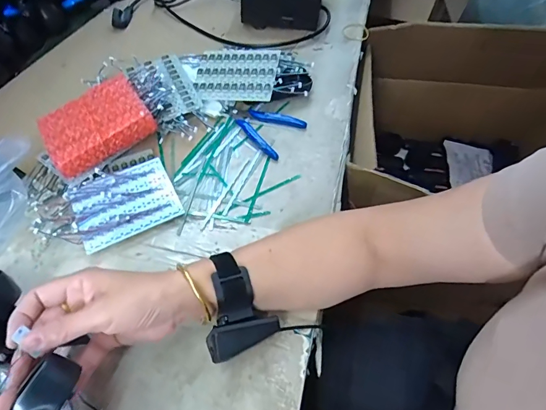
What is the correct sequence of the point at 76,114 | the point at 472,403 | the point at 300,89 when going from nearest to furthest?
the point at 472,403, the point at 76,114, the point at 300,89

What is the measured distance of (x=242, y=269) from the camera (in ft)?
1.175

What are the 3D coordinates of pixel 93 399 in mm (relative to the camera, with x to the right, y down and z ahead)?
(-180, 194, 361)

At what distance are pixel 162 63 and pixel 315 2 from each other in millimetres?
281

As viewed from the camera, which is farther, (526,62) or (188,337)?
(526,62)

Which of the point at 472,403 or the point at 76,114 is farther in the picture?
the point at 76,114

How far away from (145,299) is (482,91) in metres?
0.924

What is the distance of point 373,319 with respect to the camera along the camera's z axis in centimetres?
51.1

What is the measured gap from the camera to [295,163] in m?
0.524

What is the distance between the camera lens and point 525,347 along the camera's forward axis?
25.5 cm

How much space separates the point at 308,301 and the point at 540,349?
198 mm

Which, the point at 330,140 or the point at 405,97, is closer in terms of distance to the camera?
the point at 330,140

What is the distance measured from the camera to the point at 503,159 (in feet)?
3.402

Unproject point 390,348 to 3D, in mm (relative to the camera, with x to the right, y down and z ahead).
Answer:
(146, 180, 481)

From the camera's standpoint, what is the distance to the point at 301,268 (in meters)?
0.377

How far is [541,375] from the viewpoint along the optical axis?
0.239 m

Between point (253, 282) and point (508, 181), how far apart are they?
22.9 cm

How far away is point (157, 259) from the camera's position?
1.467 ft

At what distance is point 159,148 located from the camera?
0.534 m

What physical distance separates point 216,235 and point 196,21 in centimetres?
46.6

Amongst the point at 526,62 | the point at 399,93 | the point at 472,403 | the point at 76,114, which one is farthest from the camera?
the point at 399,93

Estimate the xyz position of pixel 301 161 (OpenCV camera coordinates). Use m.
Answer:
(0.038, -0.060, 0.524)

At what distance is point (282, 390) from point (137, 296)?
17.3cm
